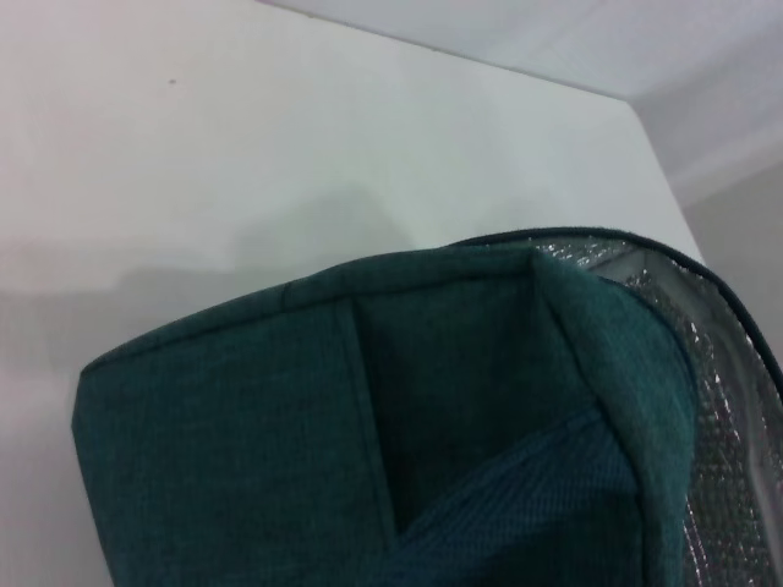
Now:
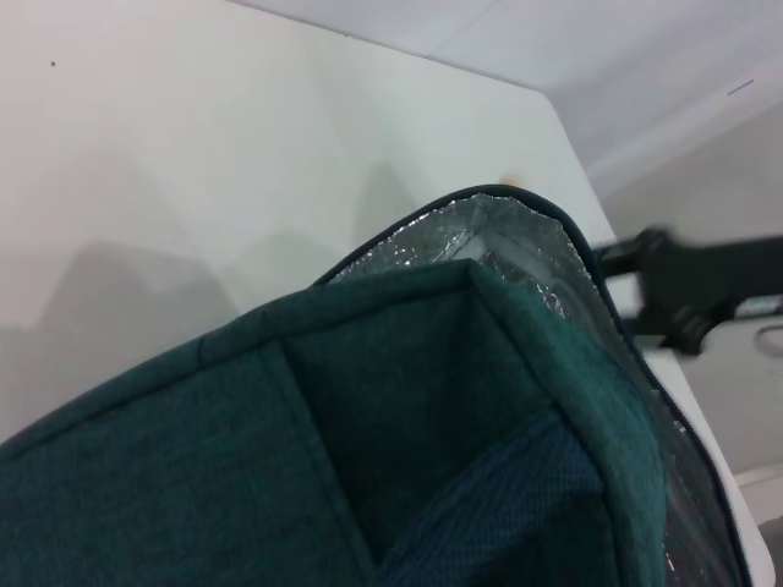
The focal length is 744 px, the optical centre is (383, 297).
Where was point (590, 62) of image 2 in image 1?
[679, 73]
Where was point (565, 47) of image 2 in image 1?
[655, 58]
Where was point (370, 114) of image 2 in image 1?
[460, 127]
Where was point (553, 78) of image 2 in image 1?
[641, 89]
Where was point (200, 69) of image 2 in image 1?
[307, 87]
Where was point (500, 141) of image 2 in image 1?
[586, 151]
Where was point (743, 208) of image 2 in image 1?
out of view
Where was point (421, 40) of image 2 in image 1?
[511, 55]
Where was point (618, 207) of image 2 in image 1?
[703, 215]
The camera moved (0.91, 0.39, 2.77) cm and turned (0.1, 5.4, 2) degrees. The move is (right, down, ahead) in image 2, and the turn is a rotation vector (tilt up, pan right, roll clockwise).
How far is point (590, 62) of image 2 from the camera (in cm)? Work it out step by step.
Same point in image 1: (679, 73)
Lens distortion: small
Corrected for the turn = (679, 73) rotated by (-0.1, -5.4, -2) degrees = (593, 73)
Shift in y = 73 - 62 = 11 px
Pixels from centre = 73 - 297 = -224 px
Depth = (focal length * move down - pixels from centre * move ahead) / shift = (744 * 0.39 - (-224) * 2.77) / 11 = (290.16 - (-620.48)) / 11 = 910.64 / 11 = 82.8 cm
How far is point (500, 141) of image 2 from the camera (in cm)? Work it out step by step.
Same point in image 1: (586, 151)
Lens distortion: small
Corrected for the turn = (586, 151) rotated by (-0.1, -5.4, -2) degrees = (507, 150)
Shift in y = 150 - 141 = 9 px, too small to triangulate
Estimated depth ~ 70.0 cm
